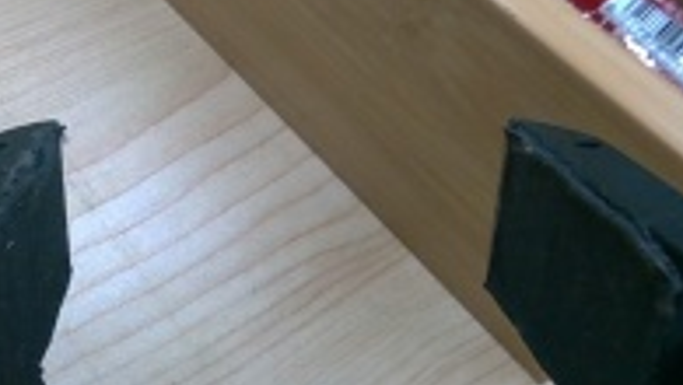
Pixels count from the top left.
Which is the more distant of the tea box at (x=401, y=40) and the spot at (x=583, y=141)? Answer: That's the tea box at (x=401, y=40).
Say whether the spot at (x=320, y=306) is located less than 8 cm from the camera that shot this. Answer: No
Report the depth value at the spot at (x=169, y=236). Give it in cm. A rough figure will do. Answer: About 18 cm from the camera.
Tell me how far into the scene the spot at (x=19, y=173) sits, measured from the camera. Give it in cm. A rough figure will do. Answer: The depth is 9 cm.
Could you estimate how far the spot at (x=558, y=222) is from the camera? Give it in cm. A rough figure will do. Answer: About 10 cm from the camera.
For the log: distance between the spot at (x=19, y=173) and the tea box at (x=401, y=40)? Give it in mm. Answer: That's roughly 94 mm.
